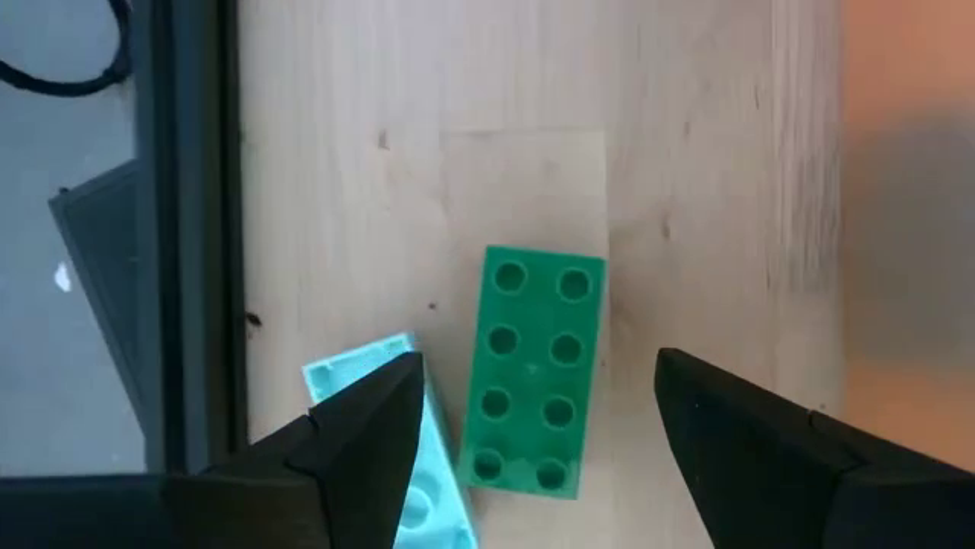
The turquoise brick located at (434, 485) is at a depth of 0.13 m.
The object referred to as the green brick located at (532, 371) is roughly 0.06 m long.
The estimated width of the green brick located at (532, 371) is 0.03 m.
